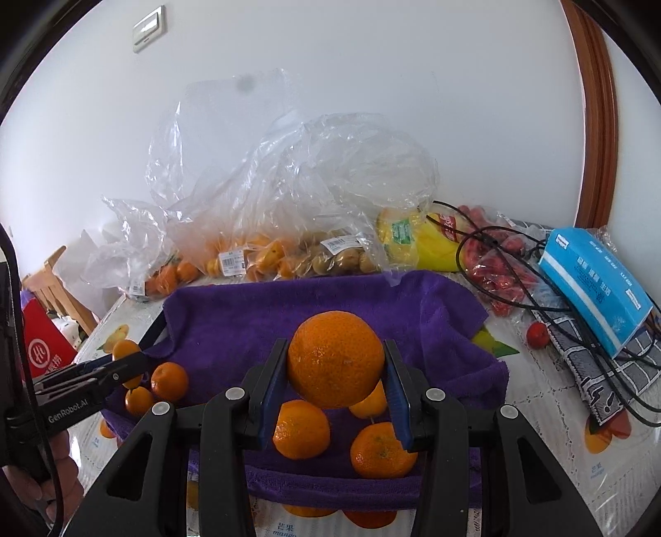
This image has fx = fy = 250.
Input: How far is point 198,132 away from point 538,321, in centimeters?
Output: ~41.0 cm
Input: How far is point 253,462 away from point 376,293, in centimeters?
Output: ~20.2 cm
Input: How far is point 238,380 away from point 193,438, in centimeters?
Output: ~17.2 cm
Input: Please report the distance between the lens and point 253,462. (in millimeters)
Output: ~150 mm
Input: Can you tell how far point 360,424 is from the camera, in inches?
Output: ~6.7 in
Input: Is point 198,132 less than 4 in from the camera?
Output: no
